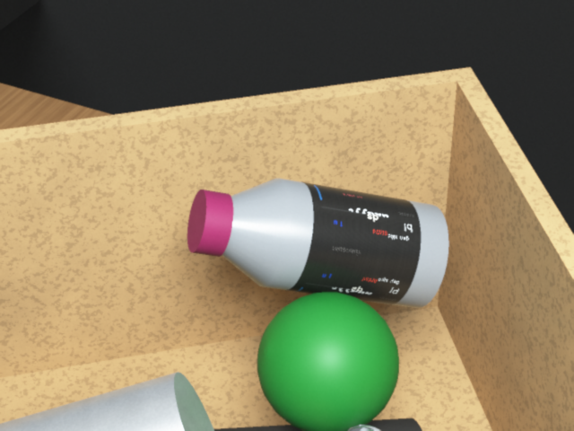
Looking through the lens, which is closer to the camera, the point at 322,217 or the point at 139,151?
the point at 322,217

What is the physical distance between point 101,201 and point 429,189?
0.608 feet

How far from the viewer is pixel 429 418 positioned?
2.116 feet

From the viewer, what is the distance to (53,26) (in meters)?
2.36

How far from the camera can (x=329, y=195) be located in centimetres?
53.7

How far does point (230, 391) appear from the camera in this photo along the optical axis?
2.177 feet

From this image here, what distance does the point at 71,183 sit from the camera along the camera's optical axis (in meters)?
0.60

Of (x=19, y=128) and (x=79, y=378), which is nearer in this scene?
(x=19, y=128)

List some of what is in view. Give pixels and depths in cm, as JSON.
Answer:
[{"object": "ball", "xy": [327, 363], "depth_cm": 50.2}]

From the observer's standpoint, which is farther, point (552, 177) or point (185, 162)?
point (552, 177)

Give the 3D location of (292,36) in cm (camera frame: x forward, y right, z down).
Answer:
(231.2, 1.2, -36.3)

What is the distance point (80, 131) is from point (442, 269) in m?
0.20

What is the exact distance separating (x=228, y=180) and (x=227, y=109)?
44 millimetres

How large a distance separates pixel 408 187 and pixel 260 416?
6.10 inches

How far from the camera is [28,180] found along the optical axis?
0.59m

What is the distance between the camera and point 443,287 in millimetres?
694

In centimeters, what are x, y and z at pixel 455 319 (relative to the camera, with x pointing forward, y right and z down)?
(67.9, 10.0, 6.2)

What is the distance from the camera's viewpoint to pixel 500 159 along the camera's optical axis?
1.826 feet
